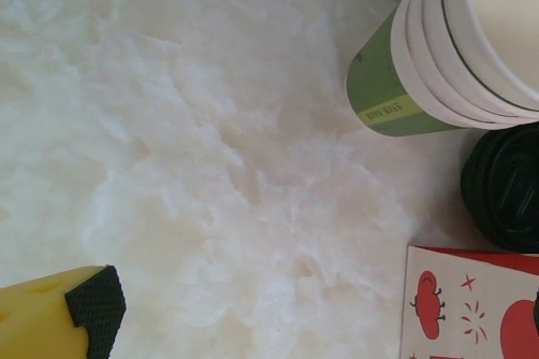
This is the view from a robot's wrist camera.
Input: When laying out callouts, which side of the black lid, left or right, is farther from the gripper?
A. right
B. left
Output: A
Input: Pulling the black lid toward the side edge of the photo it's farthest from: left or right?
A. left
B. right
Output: A
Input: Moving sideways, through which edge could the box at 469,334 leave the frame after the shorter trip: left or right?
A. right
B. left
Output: A
